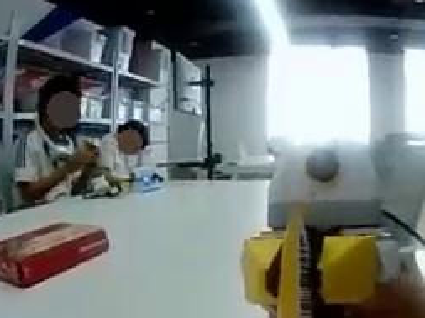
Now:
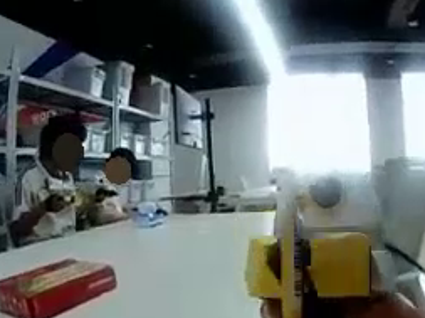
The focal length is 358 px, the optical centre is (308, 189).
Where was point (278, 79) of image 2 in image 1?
[279, 50]
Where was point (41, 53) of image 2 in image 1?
[40, 18]
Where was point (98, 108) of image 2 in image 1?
[97, 74]
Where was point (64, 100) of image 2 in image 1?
[63, 65]
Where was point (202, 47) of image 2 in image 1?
[204, 15]
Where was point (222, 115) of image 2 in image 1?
[222, 83]
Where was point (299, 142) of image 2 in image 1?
[299, 112]
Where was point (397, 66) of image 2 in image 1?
[400, 42]
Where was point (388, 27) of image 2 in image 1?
[394, 3]
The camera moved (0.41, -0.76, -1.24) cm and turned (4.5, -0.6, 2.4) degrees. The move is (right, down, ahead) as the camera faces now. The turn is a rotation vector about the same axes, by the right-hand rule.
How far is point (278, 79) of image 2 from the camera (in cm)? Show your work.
Match in image 1: (279, 50)
Lens distortion: too large to triangulate
Depth ≈ 523.2 cm
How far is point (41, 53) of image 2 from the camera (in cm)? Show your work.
Match in image 1: (40, 18)
Lens distortion: too large to triangulate
Depth ≈ 272.7 cm
